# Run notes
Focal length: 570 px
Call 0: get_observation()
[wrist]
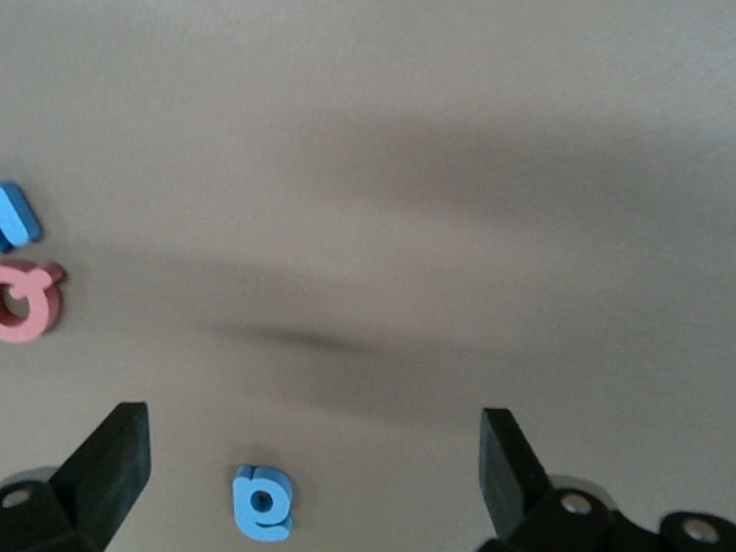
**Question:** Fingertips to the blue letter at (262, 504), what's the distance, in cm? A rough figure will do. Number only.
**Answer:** 10

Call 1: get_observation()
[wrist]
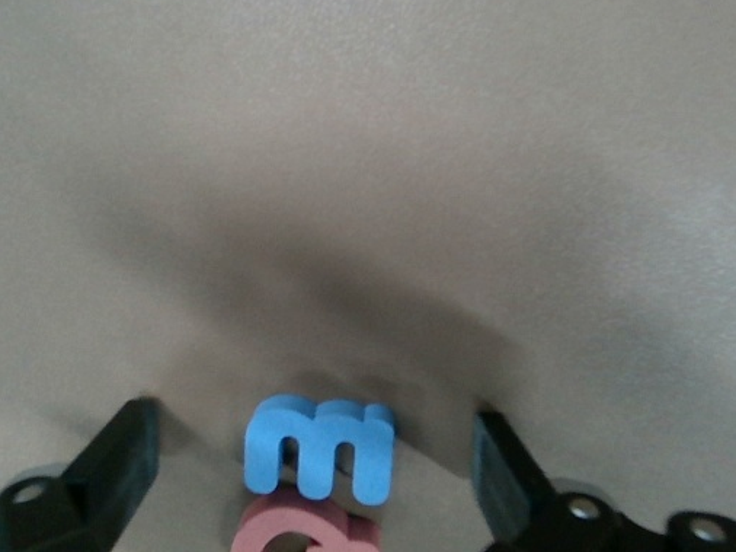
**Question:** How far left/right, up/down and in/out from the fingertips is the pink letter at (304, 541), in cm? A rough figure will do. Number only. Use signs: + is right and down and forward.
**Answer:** 0, 2, -2

